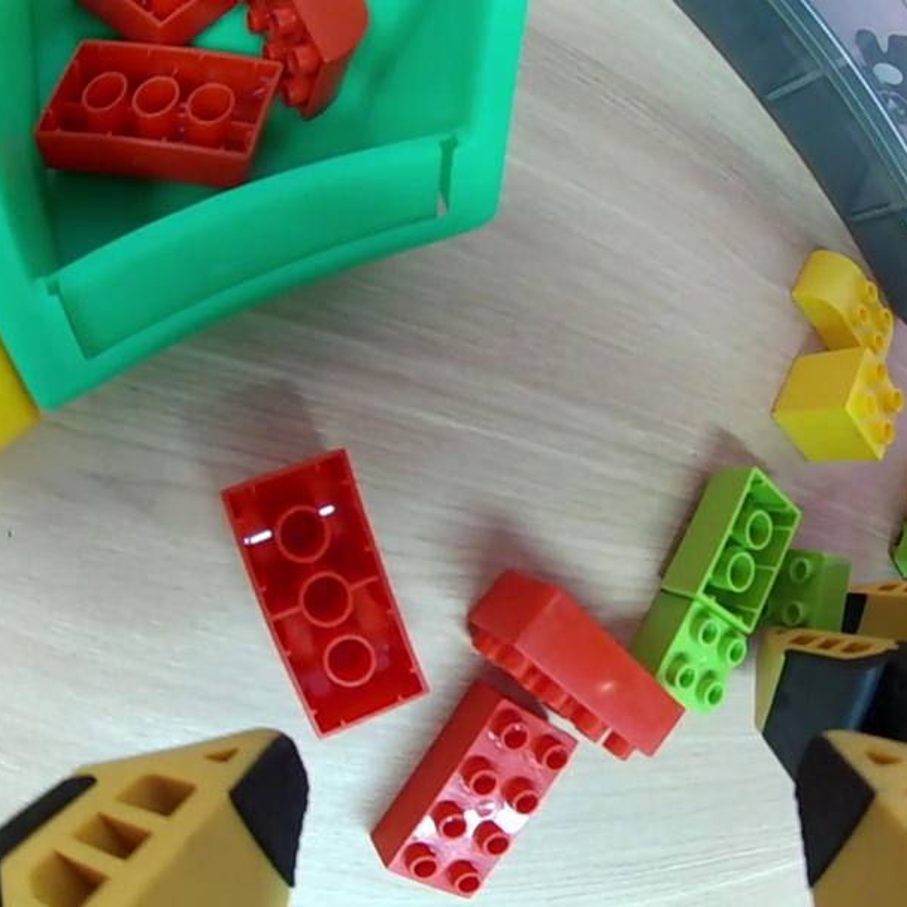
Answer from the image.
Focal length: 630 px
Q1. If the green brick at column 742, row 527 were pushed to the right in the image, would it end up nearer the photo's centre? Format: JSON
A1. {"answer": "no"}

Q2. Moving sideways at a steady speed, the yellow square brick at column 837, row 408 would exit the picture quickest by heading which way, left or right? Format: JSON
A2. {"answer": "right"}

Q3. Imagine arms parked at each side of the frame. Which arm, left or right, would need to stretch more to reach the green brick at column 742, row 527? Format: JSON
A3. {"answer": "left"}

